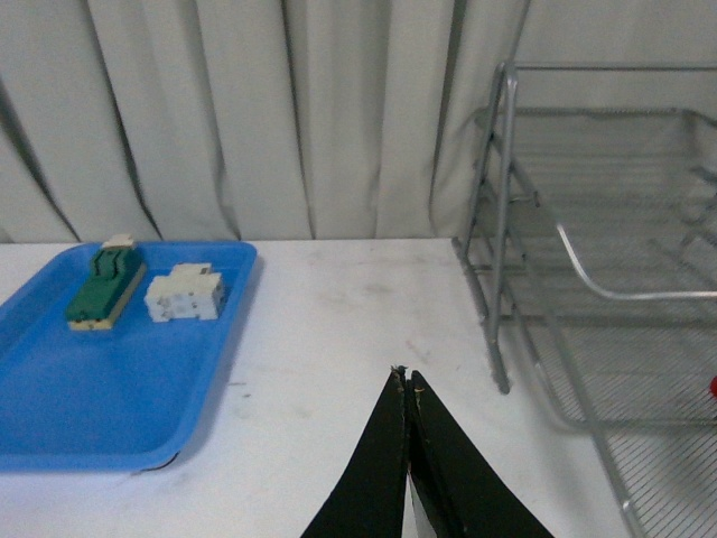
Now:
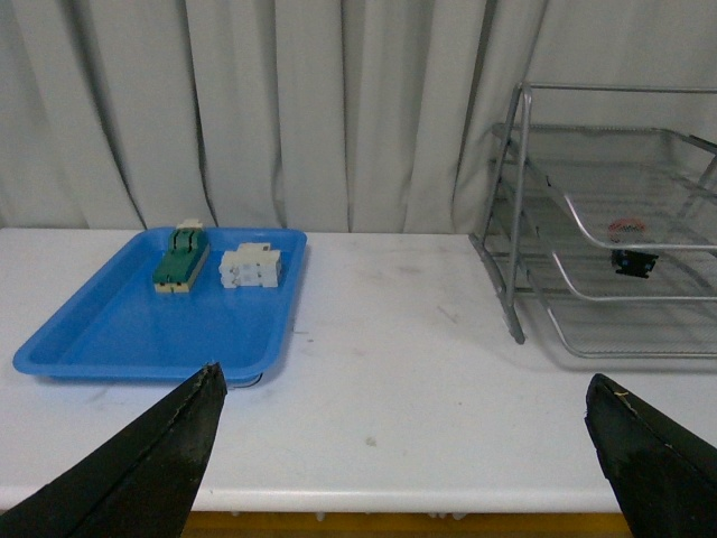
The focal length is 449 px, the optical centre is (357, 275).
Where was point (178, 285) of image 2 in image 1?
[97, 321]
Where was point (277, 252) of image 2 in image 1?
[216, 276]
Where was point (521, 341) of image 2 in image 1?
[505, 390]
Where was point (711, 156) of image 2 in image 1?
out of view
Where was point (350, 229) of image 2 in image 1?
[313, 235]
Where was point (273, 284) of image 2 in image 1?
[212, 315]
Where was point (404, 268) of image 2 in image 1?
[372, 287]
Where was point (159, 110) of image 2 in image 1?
[68, 106]
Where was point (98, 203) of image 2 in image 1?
[16, 216]
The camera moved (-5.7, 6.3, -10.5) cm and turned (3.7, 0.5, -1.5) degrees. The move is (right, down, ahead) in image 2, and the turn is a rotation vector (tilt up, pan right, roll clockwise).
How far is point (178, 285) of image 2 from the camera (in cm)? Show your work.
Same point in image 1: (97, 321)
Lens distortion: small
With the camera's turn undone = (97, 321) rotated by (-3.7, -0.5, 1.5) degrees = (88, 344)
Shift in x = 88 - 178 = -90 px
Pixels from centre = 88 - 357 = -269 px
Depth = (focal length * move right - pixels from centre * move ahead) / shift = (449 * (-5.7) - (-269) * (-10.5)) / (-90) = (-2559.3 - 2824.5) / (-90) = -5383.8 / (-90) = 59.8 cm
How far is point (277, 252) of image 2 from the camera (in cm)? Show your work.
Same point in image 1: (216, 276)
Lens distortion: small
With the camera's turn undone = (216, 276) rotated by (-3.7, -0.5, 1.5) degrees = (211, 301)
Shift in x = 211 - 277 = -66 px
Pixels from centre = 211 - 357 = -146 px
Depth = (focal length * move right - pixels from centre * move ahead) / shift = (449 * (-5.7) - (-146) * (-10.5)) / (-66) = (-2559.3 - 1533) / (-66) = -4092.3 / (-66) = 62.0 cm
